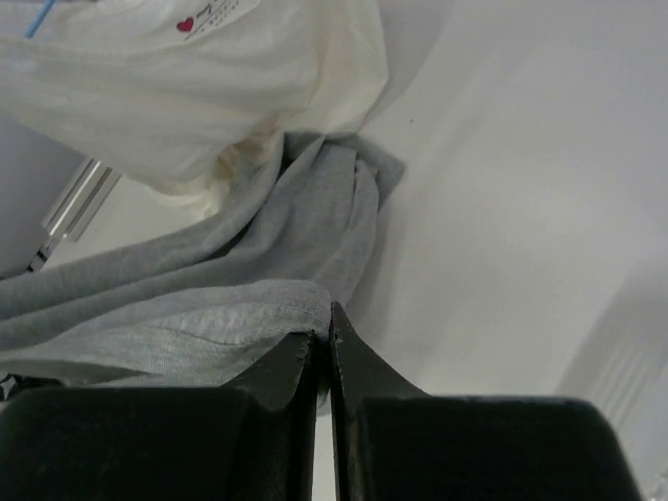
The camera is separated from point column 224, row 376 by 0.143 meters.
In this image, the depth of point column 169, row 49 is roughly 0.302 meters.
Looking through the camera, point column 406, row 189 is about 0.436 meters away.
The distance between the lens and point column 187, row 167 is 0.379 meters.
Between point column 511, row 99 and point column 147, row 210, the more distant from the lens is point column 147, row 210.
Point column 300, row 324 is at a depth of 0.123 meters.
